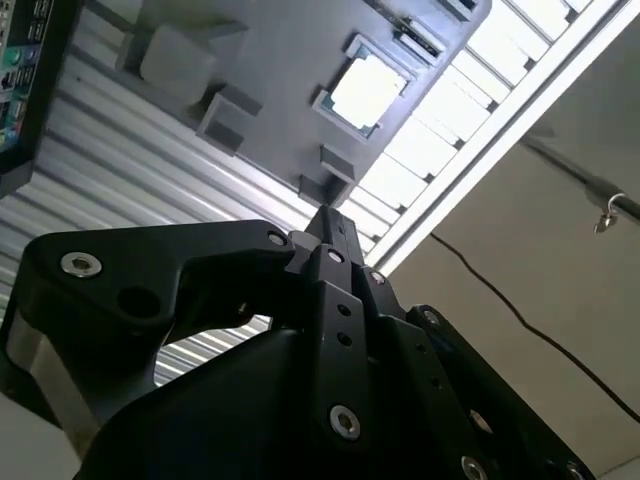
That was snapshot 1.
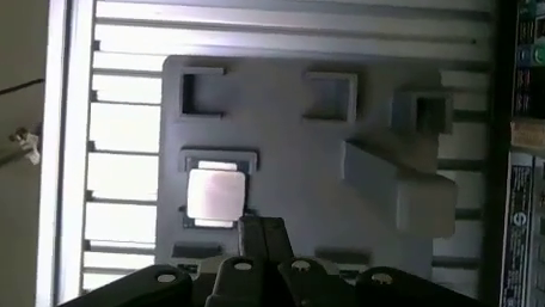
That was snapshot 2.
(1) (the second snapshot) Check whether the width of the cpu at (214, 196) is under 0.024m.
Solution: No
